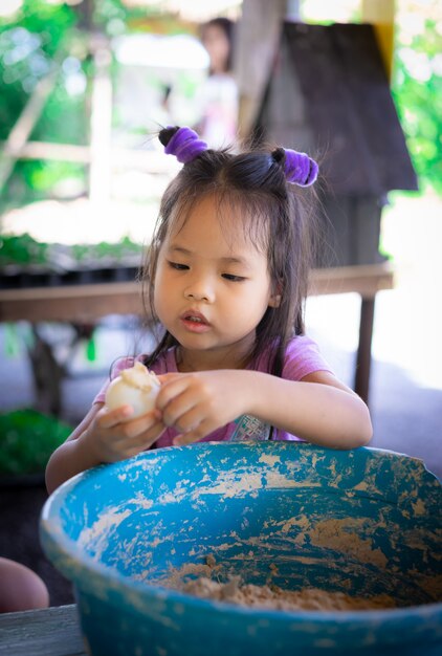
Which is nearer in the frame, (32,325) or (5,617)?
(5,617)

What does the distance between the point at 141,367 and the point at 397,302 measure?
6.79 m

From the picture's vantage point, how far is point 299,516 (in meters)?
1.31

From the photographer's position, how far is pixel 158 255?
1608 millimetres

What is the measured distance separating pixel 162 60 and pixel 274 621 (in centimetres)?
936

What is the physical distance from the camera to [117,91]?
9688mm

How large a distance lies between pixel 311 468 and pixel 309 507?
0.21 feet

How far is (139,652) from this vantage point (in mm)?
810

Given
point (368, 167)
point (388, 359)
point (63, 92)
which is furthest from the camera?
point (63, 92)

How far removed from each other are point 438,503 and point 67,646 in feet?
1.81

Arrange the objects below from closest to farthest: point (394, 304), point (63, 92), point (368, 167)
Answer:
1. point (368, 167)
2. point (394, 304)
3. point (63, 92)

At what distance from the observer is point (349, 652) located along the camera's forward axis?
75 centimetres

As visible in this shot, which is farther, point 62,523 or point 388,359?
point 388,359

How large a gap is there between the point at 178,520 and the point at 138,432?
210 mm

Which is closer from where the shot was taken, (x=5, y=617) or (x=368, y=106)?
(x=5, y=617)

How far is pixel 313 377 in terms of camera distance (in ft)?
4.85

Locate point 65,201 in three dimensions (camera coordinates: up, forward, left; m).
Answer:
(1.38, 9.09, 1.70)

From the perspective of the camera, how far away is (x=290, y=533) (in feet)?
4.35

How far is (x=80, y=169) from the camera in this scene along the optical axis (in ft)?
31.9

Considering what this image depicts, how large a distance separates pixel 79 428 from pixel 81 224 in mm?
6623

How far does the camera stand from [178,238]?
1.49m

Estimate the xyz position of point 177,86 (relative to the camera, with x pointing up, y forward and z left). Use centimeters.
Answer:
(287, 988, 52)

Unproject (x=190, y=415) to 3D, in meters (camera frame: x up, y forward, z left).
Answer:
(-0.11, 1.08, 0.04)
